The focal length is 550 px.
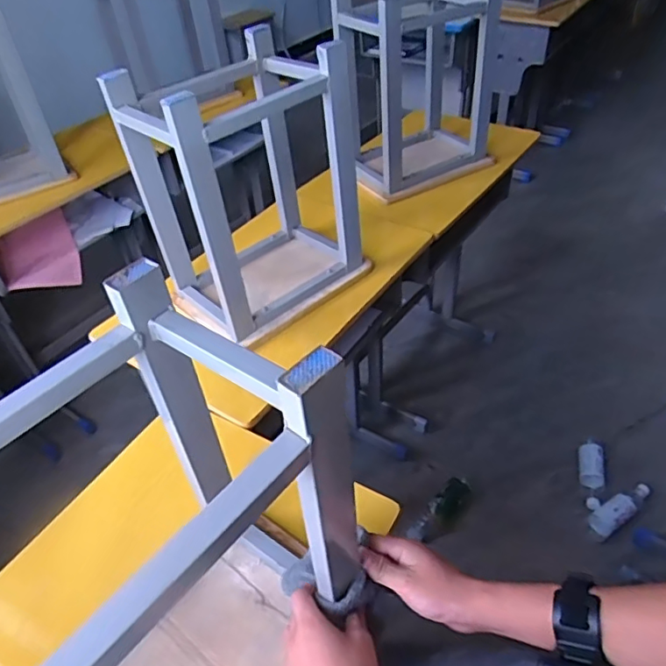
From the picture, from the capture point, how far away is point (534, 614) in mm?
477

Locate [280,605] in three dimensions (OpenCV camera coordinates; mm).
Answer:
(-58, 301, 608)

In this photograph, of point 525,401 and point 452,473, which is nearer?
point 452,473

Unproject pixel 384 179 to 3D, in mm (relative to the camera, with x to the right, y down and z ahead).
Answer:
(120, -361, 1291)

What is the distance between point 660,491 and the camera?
1.455m

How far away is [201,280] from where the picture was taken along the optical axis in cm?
102.7

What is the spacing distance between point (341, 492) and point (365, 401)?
1.174 ft

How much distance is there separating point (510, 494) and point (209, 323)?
978mm

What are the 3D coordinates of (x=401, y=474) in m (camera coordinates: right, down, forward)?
(0.199, 0.410, 1.593)

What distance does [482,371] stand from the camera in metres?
1.928

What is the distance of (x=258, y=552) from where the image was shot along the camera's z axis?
0.644 meters

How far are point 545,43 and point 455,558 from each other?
228.7 cm

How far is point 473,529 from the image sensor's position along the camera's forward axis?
4.617 feet

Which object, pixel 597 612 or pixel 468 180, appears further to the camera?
pixel 468 180

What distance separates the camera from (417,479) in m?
1.584

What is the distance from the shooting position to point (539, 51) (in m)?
2.518

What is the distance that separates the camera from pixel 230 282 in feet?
2.826

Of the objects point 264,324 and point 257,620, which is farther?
point 264,324

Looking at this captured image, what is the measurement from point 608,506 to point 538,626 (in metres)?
1.107

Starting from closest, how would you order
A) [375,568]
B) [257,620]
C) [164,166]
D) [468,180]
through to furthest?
[375,568], [257,620], [164,166], [468,180]

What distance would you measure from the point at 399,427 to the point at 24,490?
116.9 centimetres

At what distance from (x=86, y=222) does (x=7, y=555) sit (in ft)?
3.331

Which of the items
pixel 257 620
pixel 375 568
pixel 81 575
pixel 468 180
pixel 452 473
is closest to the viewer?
pixel 375 568
